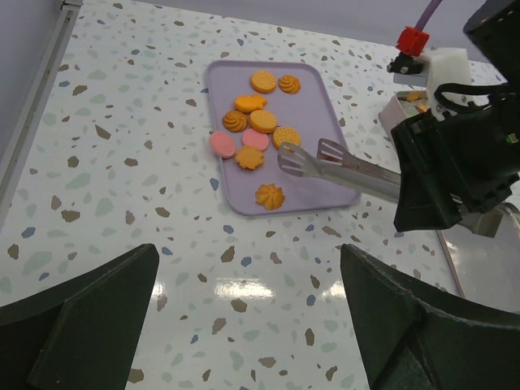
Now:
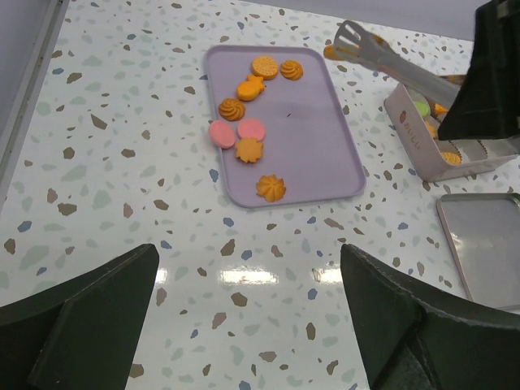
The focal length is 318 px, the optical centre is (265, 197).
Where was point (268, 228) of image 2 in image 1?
[267, 235]
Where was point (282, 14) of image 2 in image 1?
[280, 31]
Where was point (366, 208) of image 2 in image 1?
[363, 216]
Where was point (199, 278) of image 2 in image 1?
[199, 284]
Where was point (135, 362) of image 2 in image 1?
[135, 367]
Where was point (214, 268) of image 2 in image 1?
[215, 274]
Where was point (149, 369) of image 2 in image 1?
[148, 374]
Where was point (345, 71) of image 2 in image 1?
[341, 85]
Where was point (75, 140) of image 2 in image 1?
[80, 150]
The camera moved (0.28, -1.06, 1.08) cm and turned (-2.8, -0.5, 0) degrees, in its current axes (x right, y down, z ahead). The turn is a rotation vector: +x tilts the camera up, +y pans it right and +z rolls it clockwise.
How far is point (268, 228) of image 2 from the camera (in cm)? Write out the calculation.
Same point in image 1: (267, 235)
Lens distortion: small
With the camera's turn undone = (267, 235) rotated by (2.8, 0.5, 0) degrees = (270, 219)
Parallax in y = 219 - 228 = -9 px, too small to triangulate
Estimated depth ≈ 44.0 cm
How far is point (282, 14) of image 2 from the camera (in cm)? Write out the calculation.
Same point in image 1: (280, 31)
Lens distortion: small
With the camera's turn undone = (280, 31) rotated by (2.8, 0.5, 0) degrees = (283, 11)
Parallax in y = 11 - 14 = -3 px, too small to triangulate
Estimated depth ≈ 63.8 cm
